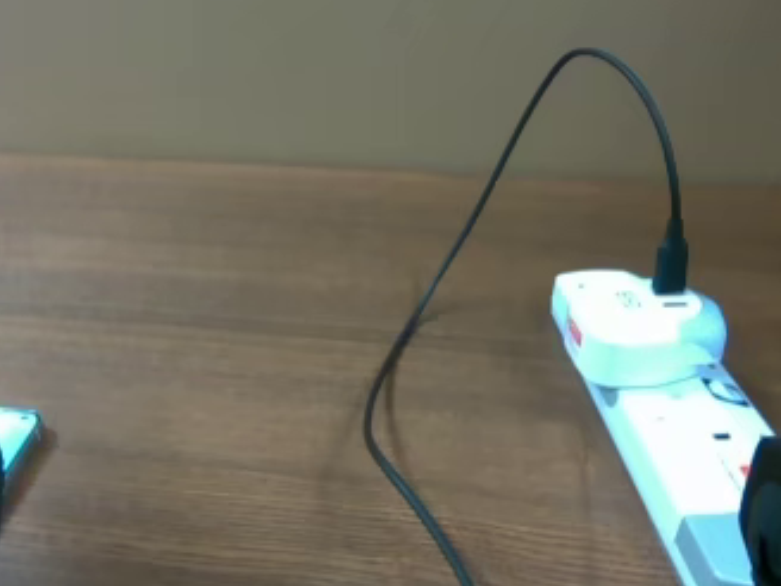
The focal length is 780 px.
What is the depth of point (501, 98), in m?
0.620
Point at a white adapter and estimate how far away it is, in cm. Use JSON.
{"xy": [644, 337], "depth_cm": 34.8}
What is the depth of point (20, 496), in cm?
32.7
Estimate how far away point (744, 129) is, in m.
0.615
